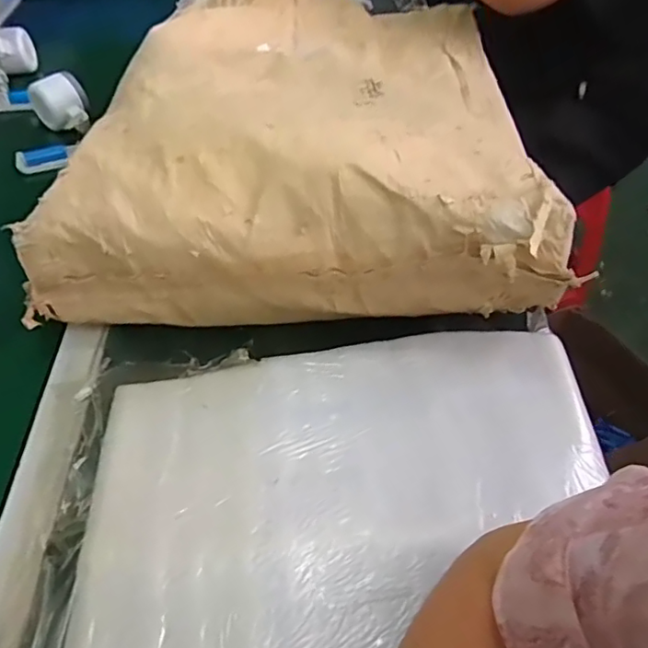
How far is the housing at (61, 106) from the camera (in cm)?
73.1
